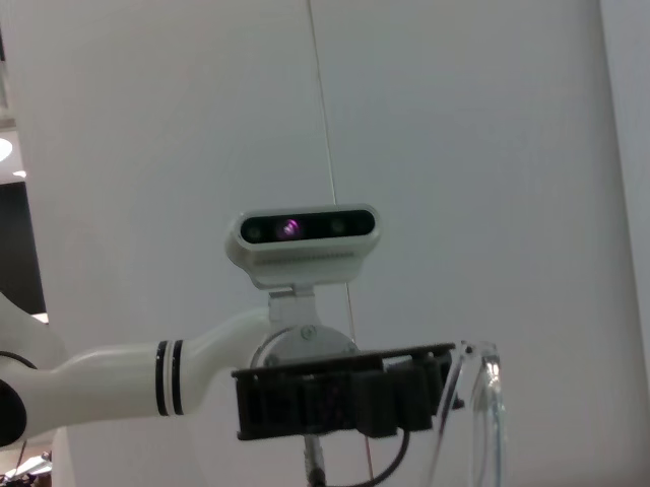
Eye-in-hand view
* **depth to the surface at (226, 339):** 48.9 centimeters
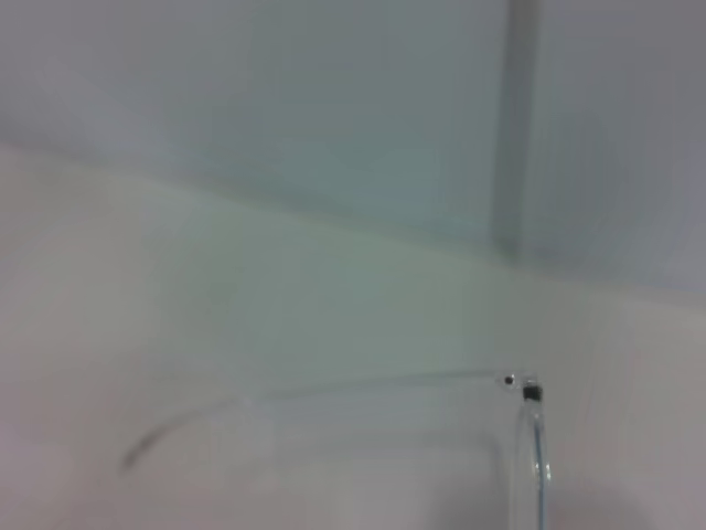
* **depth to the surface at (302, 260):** 50.6 centimeters
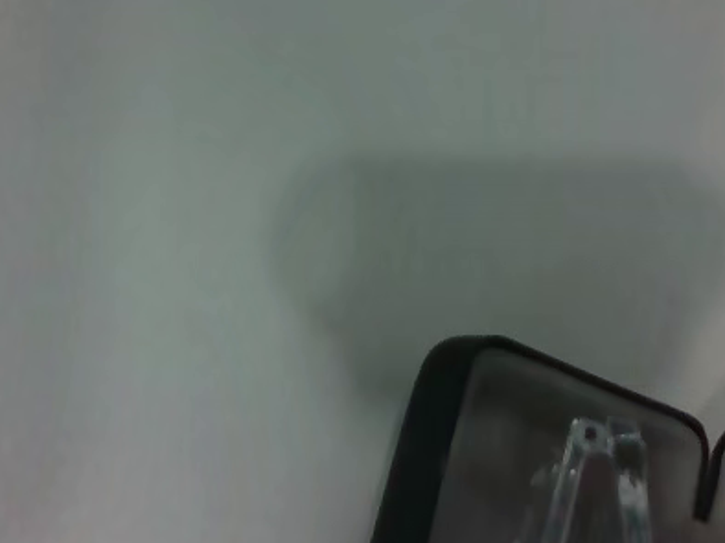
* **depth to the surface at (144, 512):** 18.1 centimeters
